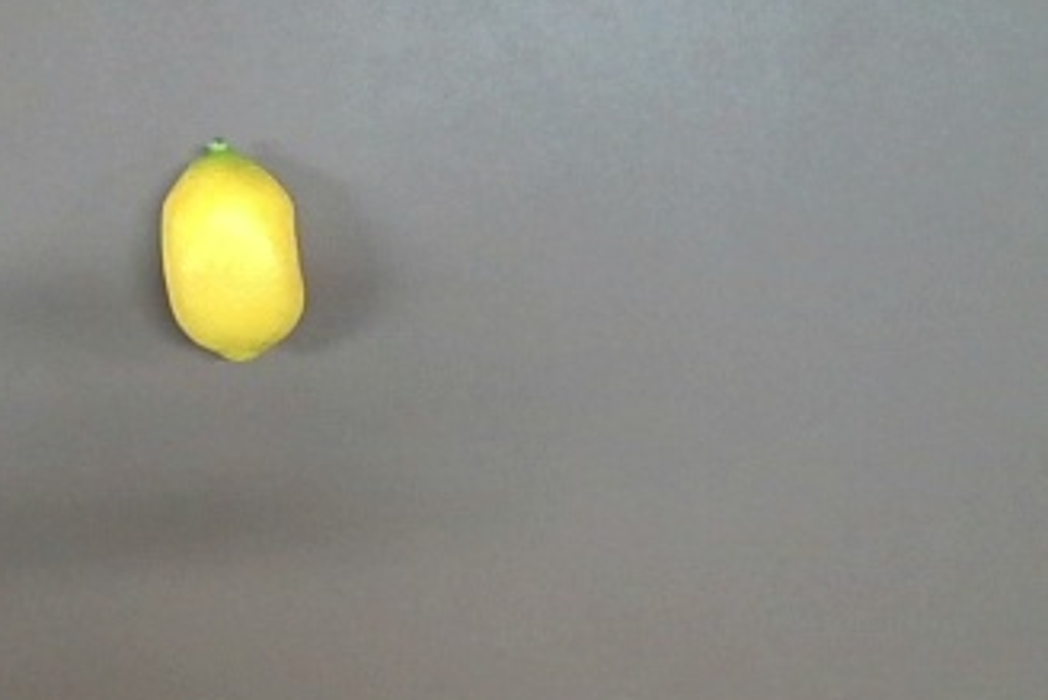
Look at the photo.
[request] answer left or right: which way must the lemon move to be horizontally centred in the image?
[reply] Right
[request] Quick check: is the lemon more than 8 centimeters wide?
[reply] No
